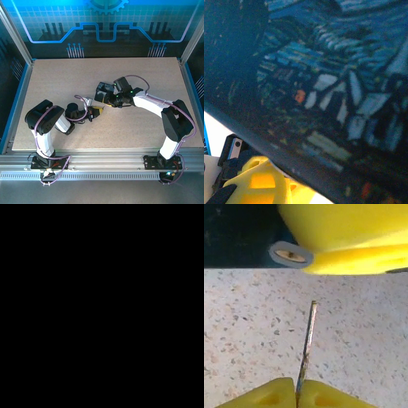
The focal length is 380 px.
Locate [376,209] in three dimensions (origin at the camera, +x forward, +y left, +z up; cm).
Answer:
(7.4, -1.4, 1.9)

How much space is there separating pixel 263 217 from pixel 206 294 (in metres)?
0.11

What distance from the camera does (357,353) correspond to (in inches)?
10.07

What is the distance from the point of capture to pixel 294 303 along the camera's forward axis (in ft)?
0.80

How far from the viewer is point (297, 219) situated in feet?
0.27

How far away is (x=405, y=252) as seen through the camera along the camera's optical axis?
9.2 centimetres

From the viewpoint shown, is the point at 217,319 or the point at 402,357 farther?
the point at 402,357

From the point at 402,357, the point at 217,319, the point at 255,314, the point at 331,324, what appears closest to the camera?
the point at 217,319

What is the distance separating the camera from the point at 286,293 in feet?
0.80

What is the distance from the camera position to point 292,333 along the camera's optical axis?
224 millimetres

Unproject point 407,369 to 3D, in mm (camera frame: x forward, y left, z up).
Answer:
(284, -73, -45)

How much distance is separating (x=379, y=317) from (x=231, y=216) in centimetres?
23.0

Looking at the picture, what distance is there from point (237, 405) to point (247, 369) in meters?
0.11

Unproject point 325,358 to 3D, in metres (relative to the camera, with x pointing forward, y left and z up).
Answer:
(0.231, -0.012, -0.031)

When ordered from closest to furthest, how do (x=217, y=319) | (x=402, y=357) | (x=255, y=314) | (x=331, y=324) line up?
(x=217, y=319), (x=255, y=314), (x=331, y=324), (x=402, y=357)

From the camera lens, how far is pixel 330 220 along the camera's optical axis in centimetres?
7.8

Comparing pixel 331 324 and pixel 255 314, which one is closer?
pixel 255 314

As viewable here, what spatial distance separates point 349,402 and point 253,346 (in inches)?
4.82

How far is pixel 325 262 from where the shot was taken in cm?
9.3

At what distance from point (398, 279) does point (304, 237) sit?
11.97 inches

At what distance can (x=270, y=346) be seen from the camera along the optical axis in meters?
0.21

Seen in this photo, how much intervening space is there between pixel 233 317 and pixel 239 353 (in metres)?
0.02
